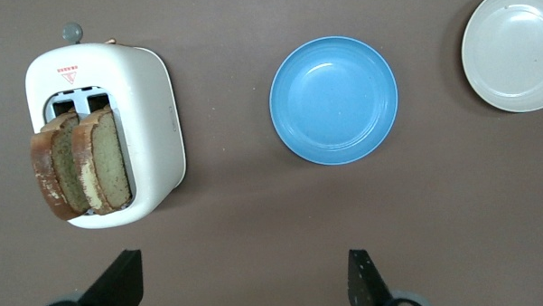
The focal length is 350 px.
* **the tan bread slice @ <51, 157> left-right relation to gripper:** left
* **hand lateral shift for the blue plate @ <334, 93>:** right: 115 mm
* **the tan bread slice @ <51, 157> vert. offset from the gripper's centerline, wrist cam:** up: 14 mm
* **Up/down (gripper camera) from the gripper's centerline to the blue plate:** up
